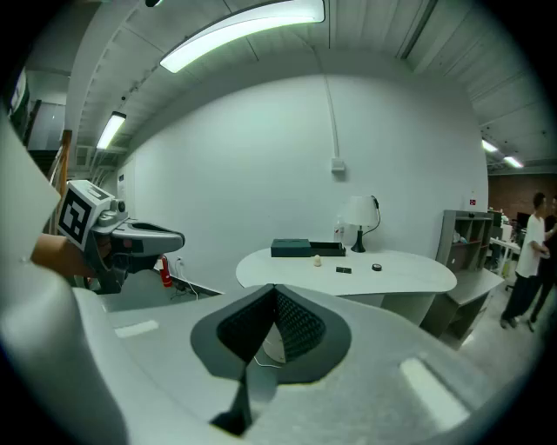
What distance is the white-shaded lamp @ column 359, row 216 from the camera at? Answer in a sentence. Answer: Its depth is about 69.7 cm.
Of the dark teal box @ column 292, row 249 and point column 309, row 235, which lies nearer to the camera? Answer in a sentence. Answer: The dark teal box @ column 292, row 249 is closest.
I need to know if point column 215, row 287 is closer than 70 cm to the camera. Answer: No
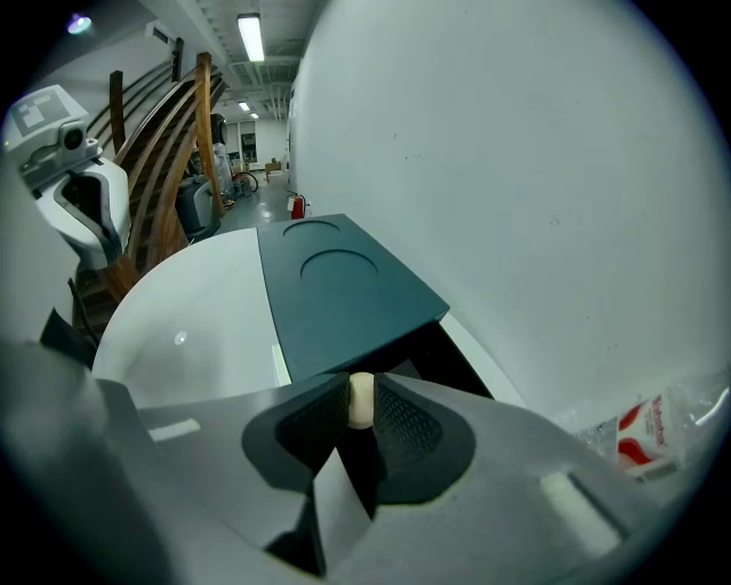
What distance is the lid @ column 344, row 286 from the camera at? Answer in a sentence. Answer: Its depth is about 16.3 cm.
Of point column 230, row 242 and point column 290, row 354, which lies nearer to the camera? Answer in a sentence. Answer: Point column 290, row 354 is closest.
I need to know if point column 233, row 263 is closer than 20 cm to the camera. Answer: No
